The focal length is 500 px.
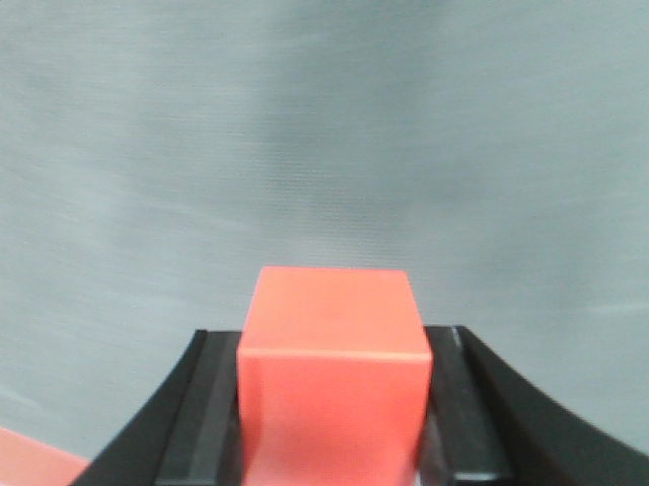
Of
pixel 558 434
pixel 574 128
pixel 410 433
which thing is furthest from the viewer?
pixel 574 128

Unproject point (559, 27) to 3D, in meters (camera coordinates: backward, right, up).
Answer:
(-0.178, 0.082, 0.070)

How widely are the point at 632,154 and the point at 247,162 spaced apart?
0.14 meters

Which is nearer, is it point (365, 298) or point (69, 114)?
point (365, 298)

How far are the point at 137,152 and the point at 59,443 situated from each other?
0.12m

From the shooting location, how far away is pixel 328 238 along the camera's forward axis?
0.626ft

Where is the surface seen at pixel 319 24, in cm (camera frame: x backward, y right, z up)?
(-18.0, -0.1, 7.2)

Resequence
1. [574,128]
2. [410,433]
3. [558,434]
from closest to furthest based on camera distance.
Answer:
[558,434]
[410,433]
[574,128]

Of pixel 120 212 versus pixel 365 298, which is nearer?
pixel 365 298

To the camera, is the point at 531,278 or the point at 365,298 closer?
the point at 365,298

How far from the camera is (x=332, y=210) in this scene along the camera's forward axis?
0.19 meters

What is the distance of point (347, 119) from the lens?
0.607 ft

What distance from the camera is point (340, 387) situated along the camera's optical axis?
91mm

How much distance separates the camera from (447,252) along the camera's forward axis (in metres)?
0.19

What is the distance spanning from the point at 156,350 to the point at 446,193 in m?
0.13

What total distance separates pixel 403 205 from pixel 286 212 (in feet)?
0.14

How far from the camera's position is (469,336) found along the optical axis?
4.26 inches

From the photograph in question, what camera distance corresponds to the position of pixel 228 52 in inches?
7.22

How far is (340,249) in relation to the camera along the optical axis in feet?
0.63

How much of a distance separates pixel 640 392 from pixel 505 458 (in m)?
0.15

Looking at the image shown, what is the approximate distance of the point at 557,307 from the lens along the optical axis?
0.625 feet

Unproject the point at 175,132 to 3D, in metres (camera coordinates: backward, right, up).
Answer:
(-0.188, -0.055, 0.035)

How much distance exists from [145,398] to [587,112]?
7.84 inches
